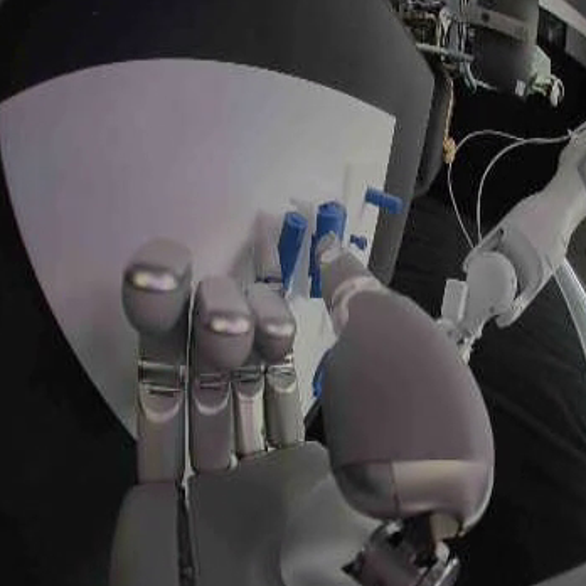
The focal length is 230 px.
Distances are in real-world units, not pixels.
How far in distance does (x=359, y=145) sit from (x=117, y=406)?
25.6cm

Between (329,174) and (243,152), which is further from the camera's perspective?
(329,174)

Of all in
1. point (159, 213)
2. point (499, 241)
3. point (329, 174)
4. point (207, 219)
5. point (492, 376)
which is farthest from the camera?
point (492, 376)

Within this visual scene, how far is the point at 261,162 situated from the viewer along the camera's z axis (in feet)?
0.393

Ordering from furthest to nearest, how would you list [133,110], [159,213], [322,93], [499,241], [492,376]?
[492,376]
[499,241]
[322,93]
[159,213]
[133,110]

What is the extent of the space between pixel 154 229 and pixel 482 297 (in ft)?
1.189

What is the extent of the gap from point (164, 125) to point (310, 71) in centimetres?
11.0

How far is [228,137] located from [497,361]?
1482 millimetres

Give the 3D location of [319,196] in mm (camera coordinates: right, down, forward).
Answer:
(21, -63, 178)

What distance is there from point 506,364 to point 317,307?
1.379 m

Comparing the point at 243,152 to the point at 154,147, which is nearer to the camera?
the point at 154,147

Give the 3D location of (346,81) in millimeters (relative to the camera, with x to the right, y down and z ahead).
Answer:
(44, -149, 166)

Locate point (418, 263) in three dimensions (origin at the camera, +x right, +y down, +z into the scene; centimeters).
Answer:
(91.4, -18.4, 150.9)

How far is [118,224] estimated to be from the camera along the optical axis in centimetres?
7.1

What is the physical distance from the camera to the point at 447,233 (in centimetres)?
179.6

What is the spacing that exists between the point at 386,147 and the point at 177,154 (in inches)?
11.51

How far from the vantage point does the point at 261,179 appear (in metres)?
0.124

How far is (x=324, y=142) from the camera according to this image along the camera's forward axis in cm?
16.0

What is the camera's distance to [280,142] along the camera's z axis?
12.5 cm

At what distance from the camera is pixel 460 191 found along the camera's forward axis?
6.650 feet

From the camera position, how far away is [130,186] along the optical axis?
7.0 centimetres

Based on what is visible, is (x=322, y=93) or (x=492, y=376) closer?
(x=322, y=93)

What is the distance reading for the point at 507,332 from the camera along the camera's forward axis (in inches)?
41.02
